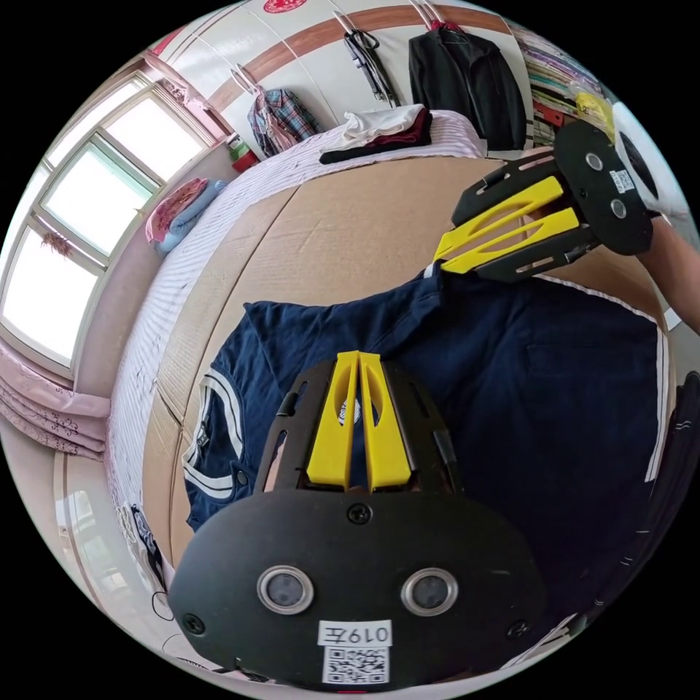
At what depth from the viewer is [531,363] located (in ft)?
0.567

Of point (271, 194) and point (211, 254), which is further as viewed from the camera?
point (211, 254)

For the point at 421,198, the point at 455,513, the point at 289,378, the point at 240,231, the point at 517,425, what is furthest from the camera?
the point at 240,231

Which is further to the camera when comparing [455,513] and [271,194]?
[271,194]

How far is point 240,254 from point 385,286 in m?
0.504

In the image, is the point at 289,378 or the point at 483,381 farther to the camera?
the point at 289,378

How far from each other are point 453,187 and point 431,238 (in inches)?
6.83

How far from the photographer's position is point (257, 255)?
0.483m

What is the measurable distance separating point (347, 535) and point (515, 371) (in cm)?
22.4

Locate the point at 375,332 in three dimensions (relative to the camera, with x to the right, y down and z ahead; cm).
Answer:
(2.5, -2.7, 25.1)

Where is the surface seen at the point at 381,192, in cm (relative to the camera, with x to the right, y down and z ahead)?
(6.2, -36.6, 37.6)

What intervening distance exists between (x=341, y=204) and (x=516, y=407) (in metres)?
0.521

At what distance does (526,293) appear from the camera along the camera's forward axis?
193mm

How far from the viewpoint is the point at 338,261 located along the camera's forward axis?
0.349 m

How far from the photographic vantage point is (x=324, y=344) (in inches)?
10.99

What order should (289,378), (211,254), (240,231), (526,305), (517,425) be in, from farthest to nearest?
(211,254) → (240,231) → (289,378) → (526,305) → (517,425)

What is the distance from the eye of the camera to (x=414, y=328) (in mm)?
234

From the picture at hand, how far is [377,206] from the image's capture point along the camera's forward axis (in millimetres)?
364

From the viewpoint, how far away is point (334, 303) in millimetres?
320

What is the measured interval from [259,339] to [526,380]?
0.380 m

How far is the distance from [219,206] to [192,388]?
152.1 cm

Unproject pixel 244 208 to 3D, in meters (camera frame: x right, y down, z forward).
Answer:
(-0.567, -0.752, 0.807)

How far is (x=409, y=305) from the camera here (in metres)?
0.239
